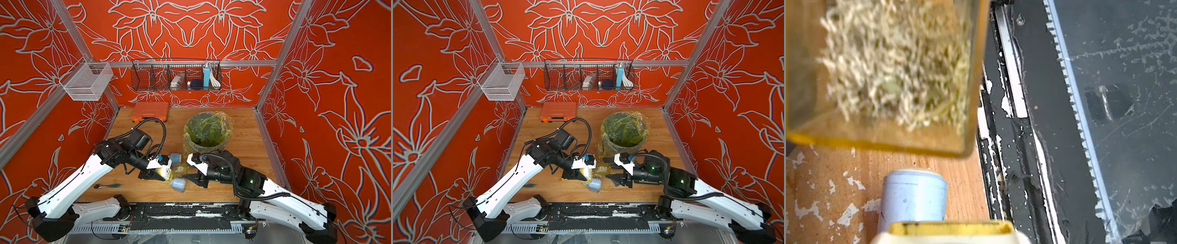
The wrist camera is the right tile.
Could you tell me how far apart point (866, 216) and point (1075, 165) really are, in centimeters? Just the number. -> 23.2
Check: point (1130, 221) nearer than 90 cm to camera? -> yes
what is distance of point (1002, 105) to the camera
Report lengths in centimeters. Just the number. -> 37.8
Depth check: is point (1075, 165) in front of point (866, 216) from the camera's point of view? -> no
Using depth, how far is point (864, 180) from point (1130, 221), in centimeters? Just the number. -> 28.7
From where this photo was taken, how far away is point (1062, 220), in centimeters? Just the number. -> 34.5
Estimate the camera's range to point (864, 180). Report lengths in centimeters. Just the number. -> 32.7
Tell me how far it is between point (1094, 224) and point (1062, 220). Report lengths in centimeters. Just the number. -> 3.5
